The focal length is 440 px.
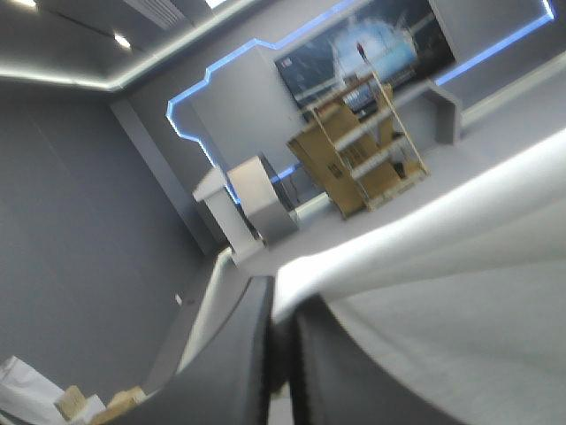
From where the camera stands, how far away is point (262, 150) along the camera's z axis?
18.874 ft

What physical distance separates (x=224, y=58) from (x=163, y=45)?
78.4cm

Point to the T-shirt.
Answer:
(442, 292)

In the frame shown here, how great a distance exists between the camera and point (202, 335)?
3.76 metres

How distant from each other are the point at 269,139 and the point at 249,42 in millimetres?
1299

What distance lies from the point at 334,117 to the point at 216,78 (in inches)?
81.57

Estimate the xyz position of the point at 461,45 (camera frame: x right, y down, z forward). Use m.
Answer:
(2.192, -1.757, 5.330)

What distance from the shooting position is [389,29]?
5381mm

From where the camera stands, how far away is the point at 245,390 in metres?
0.07

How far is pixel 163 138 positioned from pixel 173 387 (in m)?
6.04

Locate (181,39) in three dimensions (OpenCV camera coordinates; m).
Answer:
(-1.222, -1.893, 5.488)

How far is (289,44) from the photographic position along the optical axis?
5.66 m

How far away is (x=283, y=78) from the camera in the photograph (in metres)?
5.68

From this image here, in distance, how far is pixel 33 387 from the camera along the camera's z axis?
6.688 feet

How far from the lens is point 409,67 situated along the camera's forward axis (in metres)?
5.33
